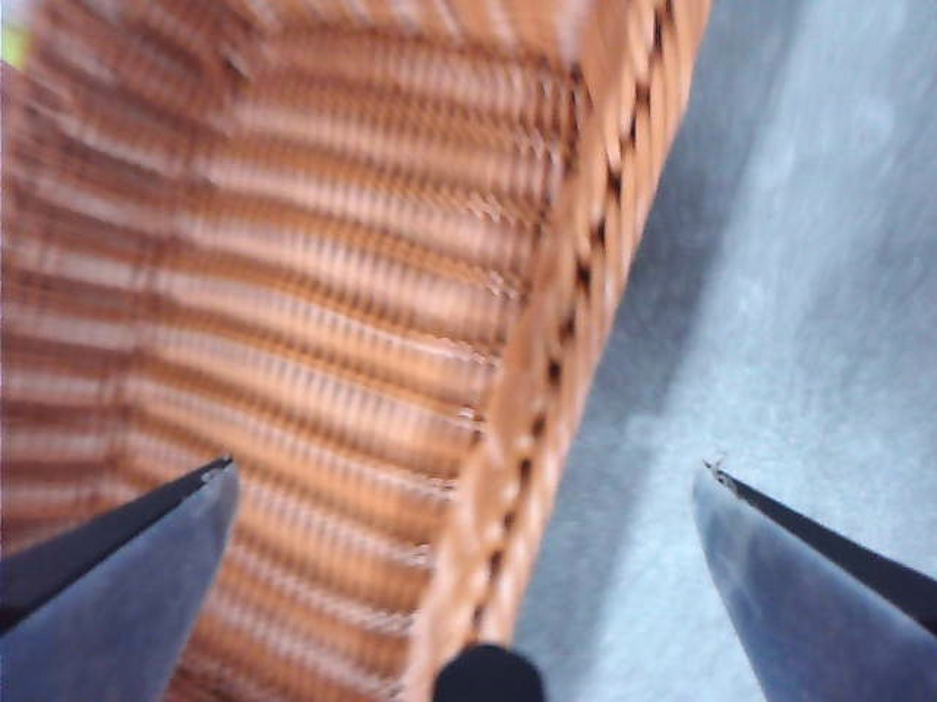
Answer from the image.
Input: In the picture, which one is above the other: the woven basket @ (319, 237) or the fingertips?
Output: The woven basket @ (319, 237).
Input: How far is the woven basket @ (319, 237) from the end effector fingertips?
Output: Roughly 12.4 cm.
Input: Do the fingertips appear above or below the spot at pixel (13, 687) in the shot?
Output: Above.
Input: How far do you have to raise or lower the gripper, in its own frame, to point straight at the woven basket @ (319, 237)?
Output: 2.6 cm up.
